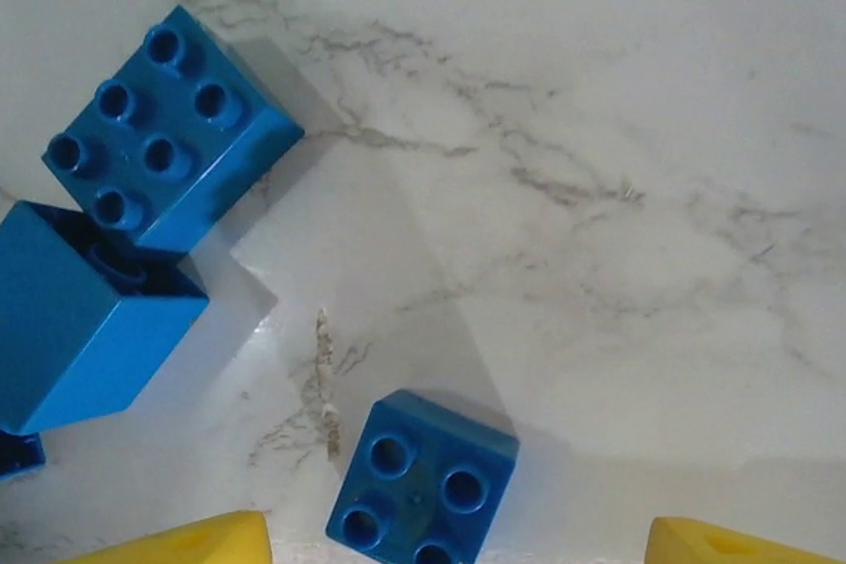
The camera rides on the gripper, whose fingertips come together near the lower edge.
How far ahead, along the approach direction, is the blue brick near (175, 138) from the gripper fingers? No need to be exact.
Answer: 6 centimeters
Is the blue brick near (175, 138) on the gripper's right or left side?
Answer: left
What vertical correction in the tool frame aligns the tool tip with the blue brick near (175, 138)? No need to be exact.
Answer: 6 centimeters up
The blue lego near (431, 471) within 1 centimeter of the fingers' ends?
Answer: no
